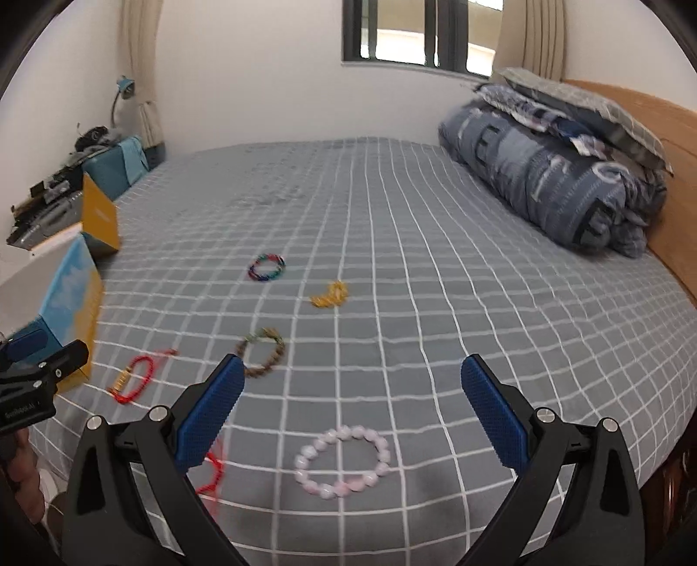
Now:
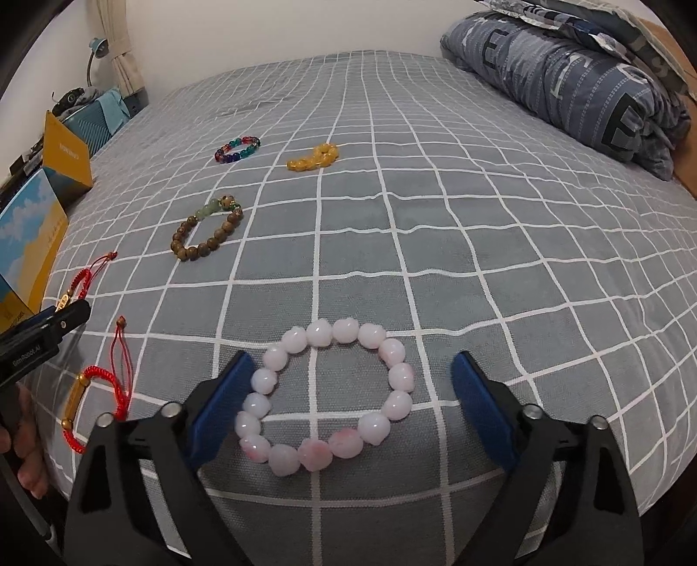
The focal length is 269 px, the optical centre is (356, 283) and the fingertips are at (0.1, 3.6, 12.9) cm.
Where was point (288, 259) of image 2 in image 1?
[320, 385]
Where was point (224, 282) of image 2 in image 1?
[280, 397]
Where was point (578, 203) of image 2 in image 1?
[526, 329]
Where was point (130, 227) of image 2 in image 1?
[184, 329]
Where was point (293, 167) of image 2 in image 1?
[316, 304]
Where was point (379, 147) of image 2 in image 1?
[378, 287]
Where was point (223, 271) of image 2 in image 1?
[278, 388]
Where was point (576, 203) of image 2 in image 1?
[524, 329]
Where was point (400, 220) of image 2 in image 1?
[389, 359]
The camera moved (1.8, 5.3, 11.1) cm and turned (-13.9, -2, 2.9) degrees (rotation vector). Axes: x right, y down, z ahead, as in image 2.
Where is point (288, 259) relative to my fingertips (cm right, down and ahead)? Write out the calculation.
In image 1: (320, 385)
Lens distortion: too large to triangulate
Depth ≈ 15.3 cm
Right of the camera = (x - centre x) * depth / focal length = (288 - 356) * 15.3 / 269 = -3.9 cm
Down from the camera = (y - centre y) * depth / focal length = (259 - 283) * 15.3 / 269 = -1.4 cm
From the fingertips = (right, down, depth) - fingertips = (-3.9, -1.4, 15.3) - (0.1, 3.6, 12.9) = (-4.0, -5.0, 2.4) cm
Between the fingers? no
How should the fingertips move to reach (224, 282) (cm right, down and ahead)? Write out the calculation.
In image 1: (280, 397)
Lens distortion: small
With the camera's turn undone = (280, 397) rotated by (13.9, 2, -2.9) degrees = (299, 328)
Shift in x = 299 - 224 = 75 px
Pixels from centre = 299 - 356 = -57 px
Depth = (focal length * move right - pixels from centre * move ahead) / shift = (269 * 1.8 - (-57) * 11.1) / 75 = (484.2 - (-632.7)) / 75 = 1116.9 / 75 = 14.9 cm
Right of the camera ≈ -8.0 cm
Down from the camera ≈ -0.1 cm
From the fingertips = (right, down, depth) - fingertips = (-8.0, -0.1, 14.9) - (0.1, 3.6, 12.9) = (-8.1, -3.7, 2.0) cm
Between the fingers? no
